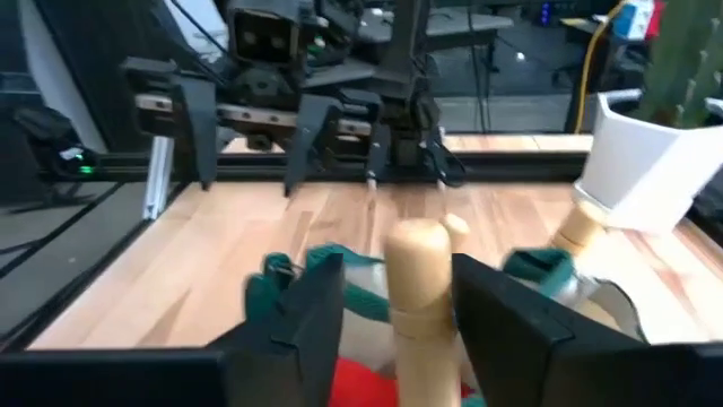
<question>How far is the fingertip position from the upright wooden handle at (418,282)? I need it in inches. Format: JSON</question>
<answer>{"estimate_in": 0.7}</answer>
